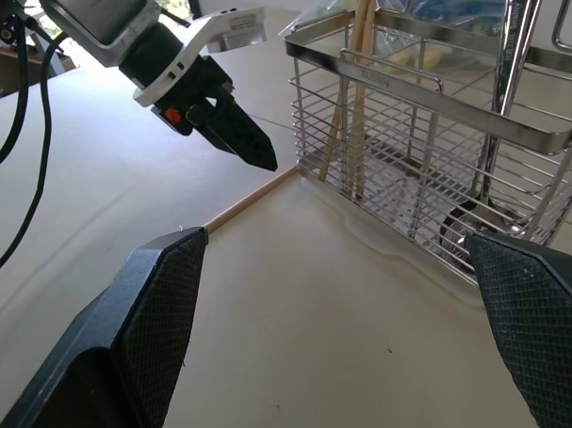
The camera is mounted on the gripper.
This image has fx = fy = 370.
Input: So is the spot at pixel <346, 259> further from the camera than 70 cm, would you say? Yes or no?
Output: No.
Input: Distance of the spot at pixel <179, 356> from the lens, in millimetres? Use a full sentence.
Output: The spot at pixel <179, 356> sits 78 mm from the camera.
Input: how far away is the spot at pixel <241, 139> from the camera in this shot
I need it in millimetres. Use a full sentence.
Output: The spot at pixel <241, 139> appears at a camera distance of 290 mm.
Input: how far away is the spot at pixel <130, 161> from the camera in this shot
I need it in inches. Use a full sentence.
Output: The distance from the camera to the spot at pixel <130, 161> is 17.6 in.
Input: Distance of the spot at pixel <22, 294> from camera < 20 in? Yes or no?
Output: Yes.
